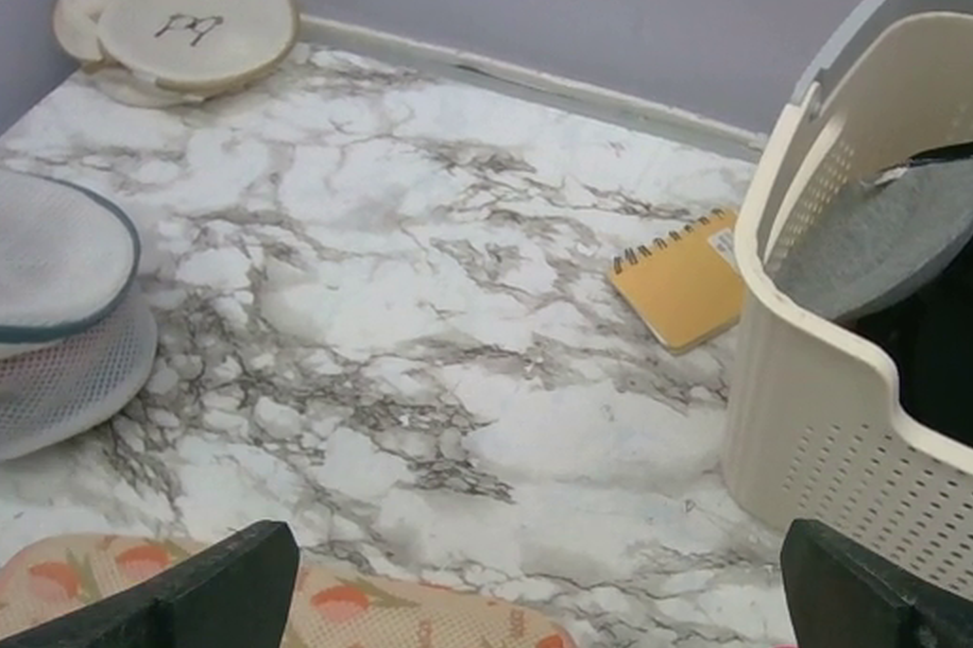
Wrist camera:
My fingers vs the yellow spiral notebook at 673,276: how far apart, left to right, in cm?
Just about 8.0 centimeters right.
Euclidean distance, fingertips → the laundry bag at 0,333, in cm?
40.8 centimeters from the fingertips.
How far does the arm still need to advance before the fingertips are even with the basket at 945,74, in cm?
About 34.4 centimeters.
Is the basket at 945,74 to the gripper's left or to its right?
right
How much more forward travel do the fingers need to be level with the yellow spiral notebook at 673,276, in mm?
About 354 millimeters.
